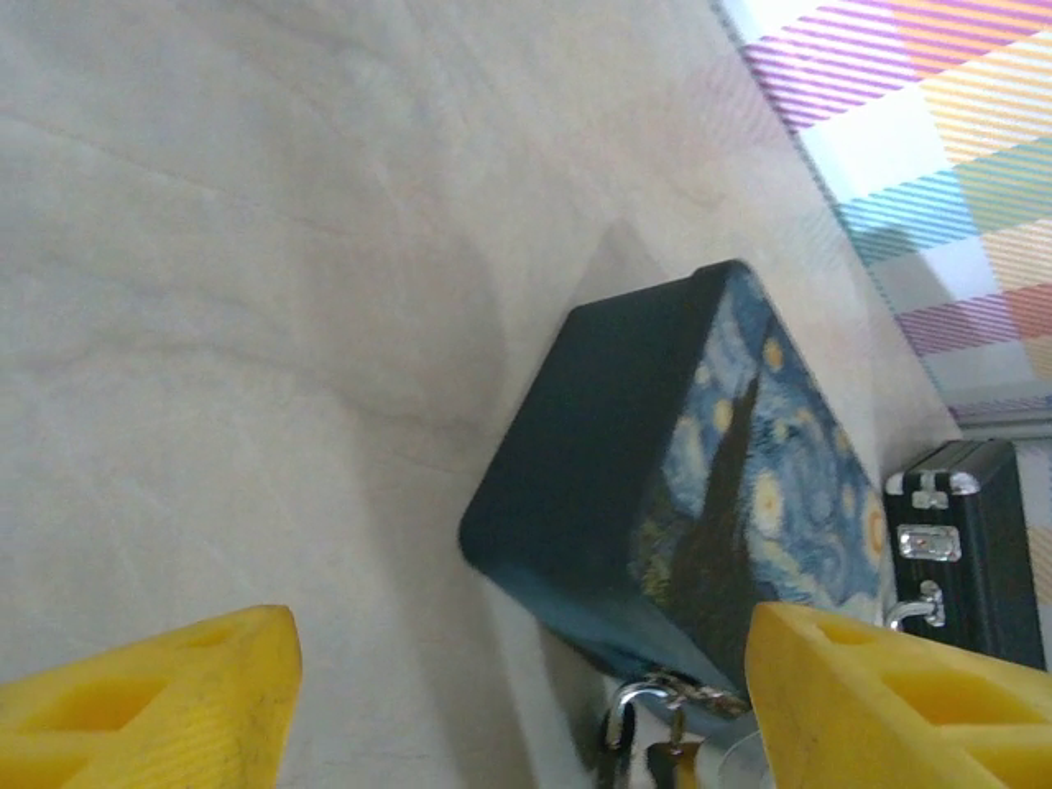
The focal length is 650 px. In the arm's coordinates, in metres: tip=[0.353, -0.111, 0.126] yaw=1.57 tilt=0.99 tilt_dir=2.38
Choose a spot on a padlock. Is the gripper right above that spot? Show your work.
Padlock: pixel (671, 763)
Spot straight below the gripper: (217, 591)
Gap right in the picture: about 0.149 m
Gap up in the picture: about -0.069 m
Picture right, in the arm's axes = (cos(yaw), sin(yaw)) = (cos(1.57), sin(1.57)) = (0.001, 1.000)
Picture up, in the arm's axes = (-sin(yaw), cos(yaw)) = (-1.000, 0.001)
Move = gap right * picture right + gap up * picture up = 0.149 * (0.001, 1.000) + (-0.069) * (-1.000, 0.001) = (0.069, 0.149) m
Goal = tip + move = (0.353, -0.111) + (0.069, 0.149) = (0.422, 0.038) m
Length of the move = sqrt(0.069^2 + 0.149^2) = 0.164 m
Lined up (within 0.02 m)? 0.164 >= 0.02, so no
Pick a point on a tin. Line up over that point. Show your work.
Tin: pixel (691, 493)
Spot straight below the gripper: (217, 591)
Gap right in the picture: about 0.103 m
Gap up in the picture: about 0.025 m
Picture right, in the arm's axes = (cos(yaw), sin(yaw)) = (cos(1.57), sin(1.57)) = (0.001, 1.000)
Picture up, in the arm's axes = (-sin(yaw), cos(yaw)) = (-1.000, 0.001)
Move = gap right * picture right + gap up * picture up = 0.103 * (0.001, 1.000) + 0.025 * (-1.000, 0.001) = (-0.025, 0.103) m
Goal = tip + move = (0.353, -0.111) + (-0.025, 0.103) = (0.328, -0.008) m
Length of the move = sqrt((-0.025)^2 + 0.103^2) = 0.106 m
Lined up before the move (within 0.02 m)? 0.106 >= 0.02, so no
